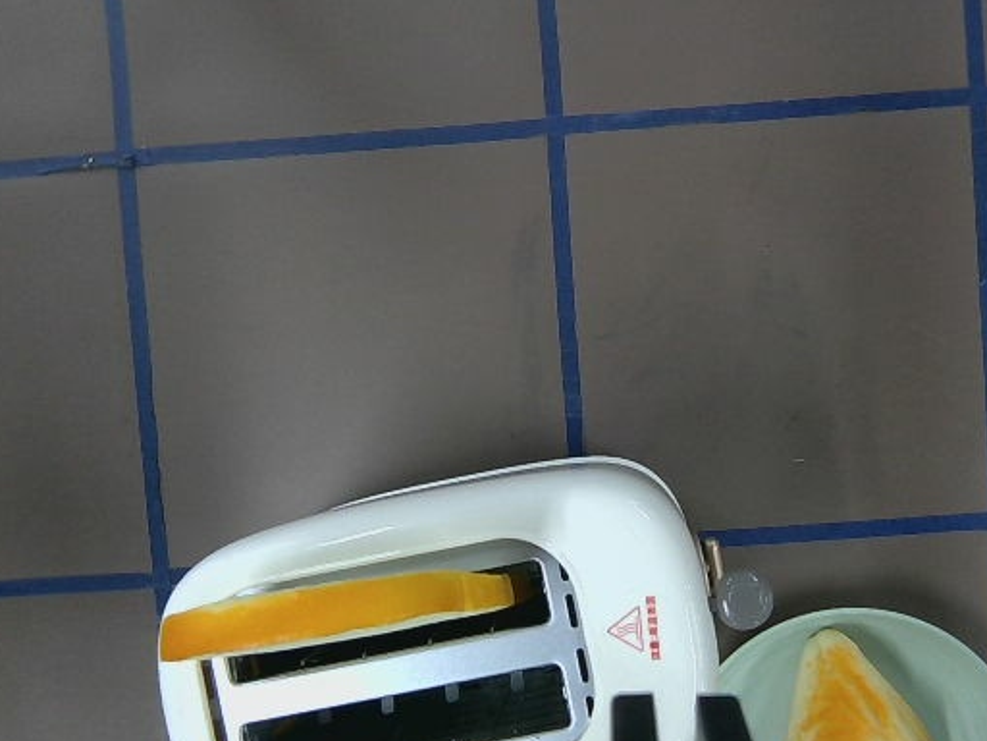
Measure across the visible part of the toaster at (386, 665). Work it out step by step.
Real size ≈ 21.9 cm
Opposite edges: (165, 711), (707, 599)
Size in pixels = √((707 - 165)² + (711 - 599)²) = 553 px
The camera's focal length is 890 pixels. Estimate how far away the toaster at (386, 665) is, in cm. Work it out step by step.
Distance from the camera = focal length · real size / size in pixels = 890 · 21.9 / 553 = 35.2 cm
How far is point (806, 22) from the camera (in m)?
0.50
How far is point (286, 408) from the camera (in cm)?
50.9
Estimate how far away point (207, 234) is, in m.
0.50
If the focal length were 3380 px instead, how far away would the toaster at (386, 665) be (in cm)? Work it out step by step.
Distance from the camera = focal length · real size / size in pixels = 3380 · 21.9 / 553 = 133.9 cm
